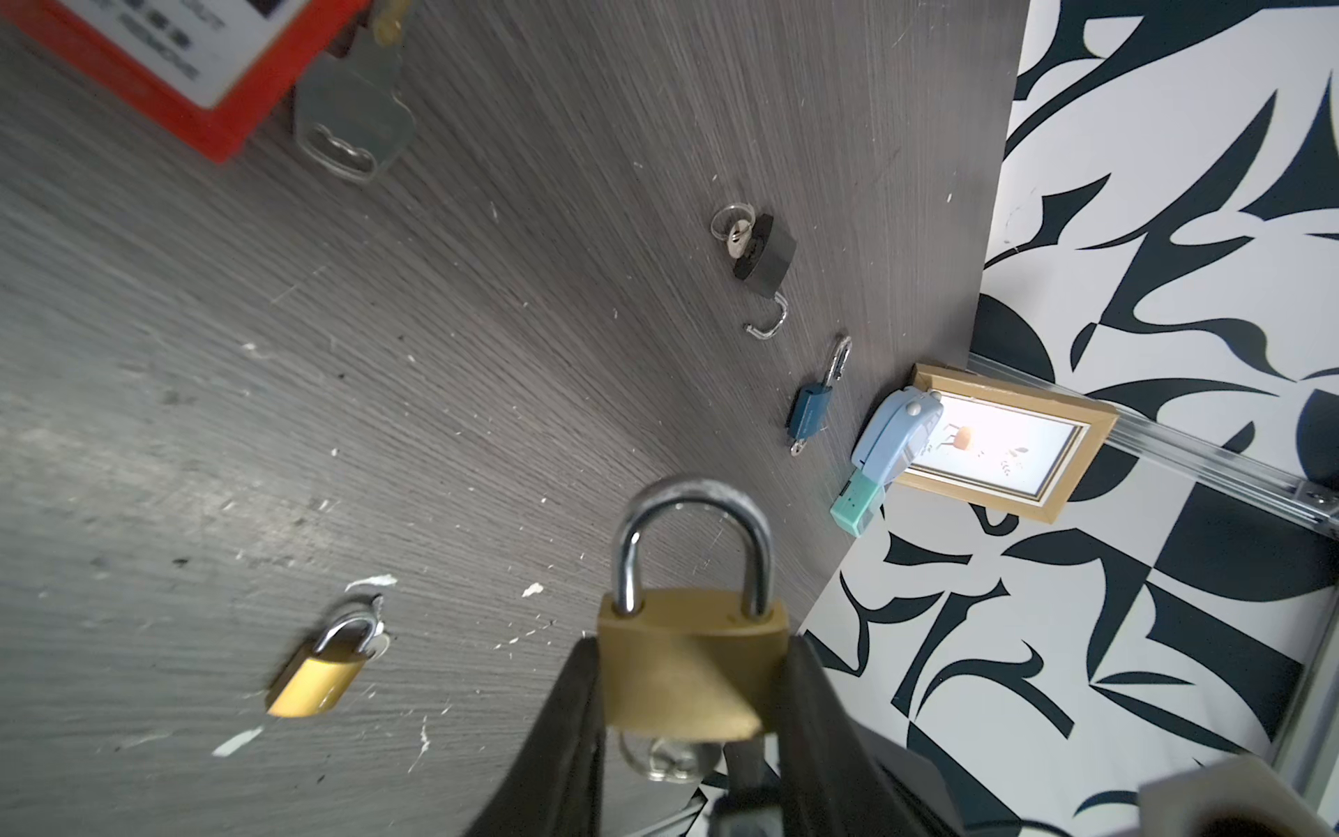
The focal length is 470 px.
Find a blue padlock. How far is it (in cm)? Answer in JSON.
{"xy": [816, 393], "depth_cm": 34.2}
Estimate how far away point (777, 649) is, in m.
0.084
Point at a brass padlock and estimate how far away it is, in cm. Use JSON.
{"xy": [690, 646], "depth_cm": 8.4}
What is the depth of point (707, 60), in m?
0.177
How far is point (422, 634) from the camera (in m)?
0.192
